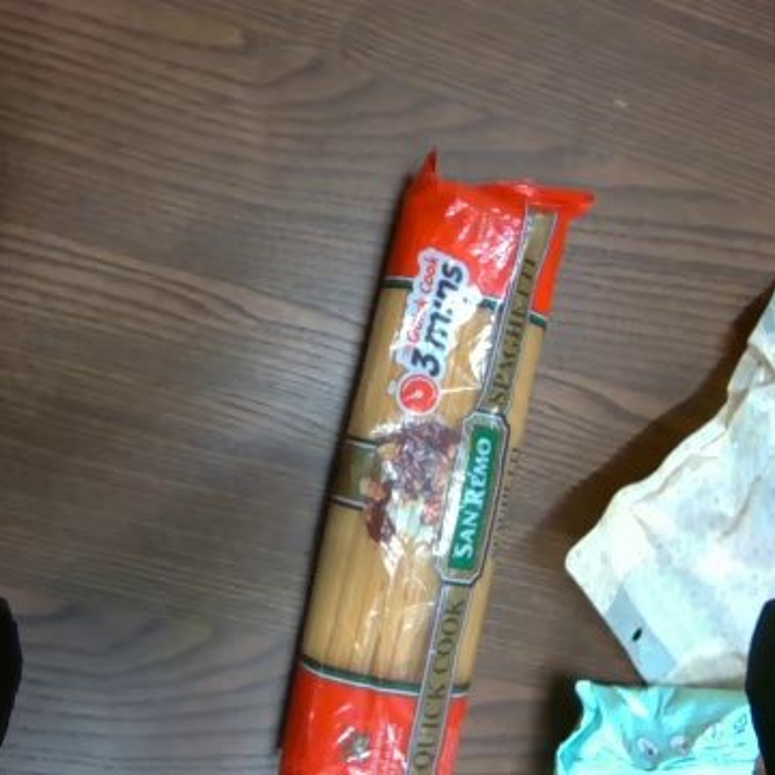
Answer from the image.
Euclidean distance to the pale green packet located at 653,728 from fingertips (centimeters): 31.1
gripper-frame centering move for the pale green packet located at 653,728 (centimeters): right by 13.7; down by 22.7
